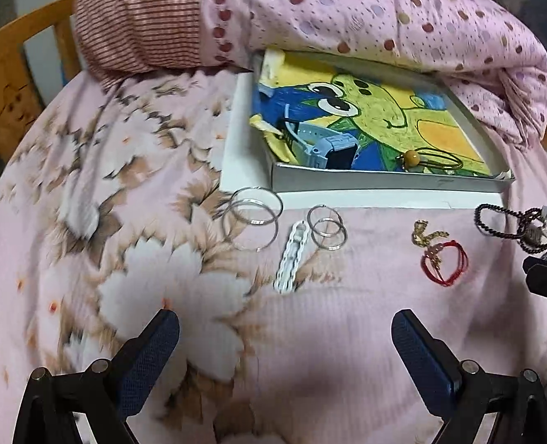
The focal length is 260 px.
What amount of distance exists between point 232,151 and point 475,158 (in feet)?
1.13

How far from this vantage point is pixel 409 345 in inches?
3.17

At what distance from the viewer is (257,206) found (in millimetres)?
212

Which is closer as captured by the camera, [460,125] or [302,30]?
[302,30]

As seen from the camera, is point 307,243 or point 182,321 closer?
point 182,321

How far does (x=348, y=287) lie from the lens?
17.5 centimetres

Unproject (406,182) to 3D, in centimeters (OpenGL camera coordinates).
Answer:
(12.9, 4.1, -22.2)

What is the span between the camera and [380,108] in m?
0.31

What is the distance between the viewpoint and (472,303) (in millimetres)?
166

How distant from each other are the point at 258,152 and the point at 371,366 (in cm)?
21.3

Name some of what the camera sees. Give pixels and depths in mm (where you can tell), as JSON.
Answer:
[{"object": "blue watch", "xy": [323, 149], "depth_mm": 197}, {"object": "rolled pink dotted quilt", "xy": [365, 14]}, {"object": "black bead necklace", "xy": [514, 223]}, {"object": "checked pillow", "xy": [141, 18]}, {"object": "white clip", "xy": [292, 256], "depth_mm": 188}, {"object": "wooden bed rail", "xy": [4, 68]}]

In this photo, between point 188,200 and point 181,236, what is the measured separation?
0.04 metres

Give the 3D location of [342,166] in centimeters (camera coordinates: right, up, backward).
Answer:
(6.1, 4.9, -21.7)

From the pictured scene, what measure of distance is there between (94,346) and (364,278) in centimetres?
20.6

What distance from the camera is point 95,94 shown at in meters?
0.29

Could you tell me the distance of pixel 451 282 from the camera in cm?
18.0

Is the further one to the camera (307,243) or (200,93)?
(200,93)

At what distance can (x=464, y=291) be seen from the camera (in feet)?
0.57
